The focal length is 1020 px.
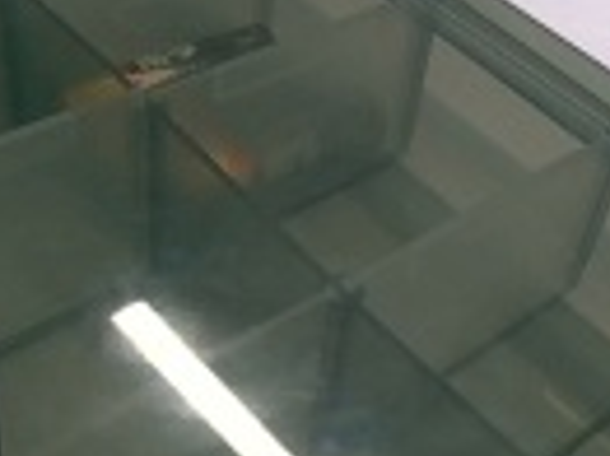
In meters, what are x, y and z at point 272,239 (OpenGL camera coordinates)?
(-0.004, -0.002, -0.146)

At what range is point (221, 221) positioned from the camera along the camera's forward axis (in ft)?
0.52

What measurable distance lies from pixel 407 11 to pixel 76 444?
0.11 metres

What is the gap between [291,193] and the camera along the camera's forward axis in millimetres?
202

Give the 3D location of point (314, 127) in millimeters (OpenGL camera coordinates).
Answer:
(2, 19, -195)

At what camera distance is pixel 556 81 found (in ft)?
0.58

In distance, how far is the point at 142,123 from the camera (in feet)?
0.54

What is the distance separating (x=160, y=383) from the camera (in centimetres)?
12.6

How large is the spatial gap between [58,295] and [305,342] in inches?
2.38

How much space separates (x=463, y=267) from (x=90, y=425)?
2.23 inches

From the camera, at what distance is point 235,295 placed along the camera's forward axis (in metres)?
0.16

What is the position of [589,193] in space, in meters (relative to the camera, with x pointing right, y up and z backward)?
(0.046, 0.006, -0.161)

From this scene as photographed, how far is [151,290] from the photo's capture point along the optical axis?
7.22 inches

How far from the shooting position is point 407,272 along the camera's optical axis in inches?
5.58

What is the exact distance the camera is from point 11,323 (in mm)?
173

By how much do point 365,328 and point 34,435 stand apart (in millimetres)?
61

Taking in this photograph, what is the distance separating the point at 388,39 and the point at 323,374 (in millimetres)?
84
